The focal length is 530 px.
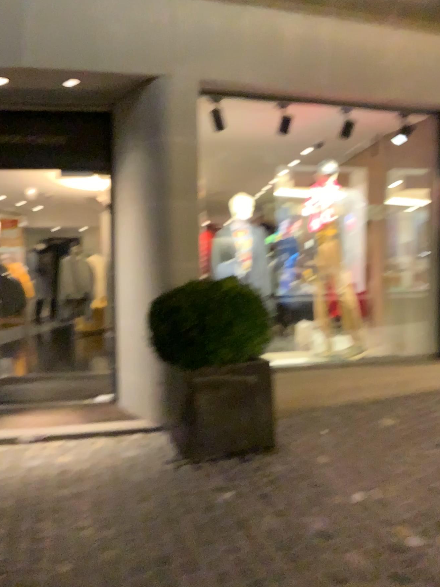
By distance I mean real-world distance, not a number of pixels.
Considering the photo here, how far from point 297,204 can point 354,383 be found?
1.59 m

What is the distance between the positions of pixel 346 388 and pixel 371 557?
7.41 feet

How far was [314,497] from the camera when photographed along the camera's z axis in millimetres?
2763

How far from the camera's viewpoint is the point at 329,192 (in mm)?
4671

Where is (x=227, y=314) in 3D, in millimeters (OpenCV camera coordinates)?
(48, 126, 3275)

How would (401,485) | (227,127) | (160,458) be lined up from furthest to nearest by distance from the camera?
1. (227,127)
2. (160,458)
3. (401,485)

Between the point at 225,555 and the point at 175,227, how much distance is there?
2309 millimetres

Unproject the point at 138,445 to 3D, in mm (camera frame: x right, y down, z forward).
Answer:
(-557, 1037, 3637)

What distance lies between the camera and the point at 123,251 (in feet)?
15.1

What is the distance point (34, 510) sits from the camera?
2770mm

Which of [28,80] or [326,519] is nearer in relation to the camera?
[326,519]

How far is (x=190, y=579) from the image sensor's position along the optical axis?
2125mm

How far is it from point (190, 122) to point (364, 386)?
2543mm

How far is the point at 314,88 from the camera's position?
4216 millimetres

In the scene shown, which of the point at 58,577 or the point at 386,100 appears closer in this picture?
the point at 58,577

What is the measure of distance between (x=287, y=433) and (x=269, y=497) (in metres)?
0.97

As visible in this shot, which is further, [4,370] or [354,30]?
[4,370]

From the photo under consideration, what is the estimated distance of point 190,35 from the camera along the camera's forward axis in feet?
12.8

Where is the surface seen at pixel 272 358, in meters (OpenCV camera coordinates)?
(0.46, 0.57, 4.62)

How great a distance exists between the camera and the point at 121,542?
7.93 ft

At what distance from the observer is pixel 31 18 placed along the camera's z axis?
12.0 feet

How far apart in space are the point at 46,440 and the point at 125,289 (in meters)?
1.42

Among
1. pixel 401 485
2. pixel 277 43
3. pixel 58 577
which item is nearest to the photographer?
pixel 58 577
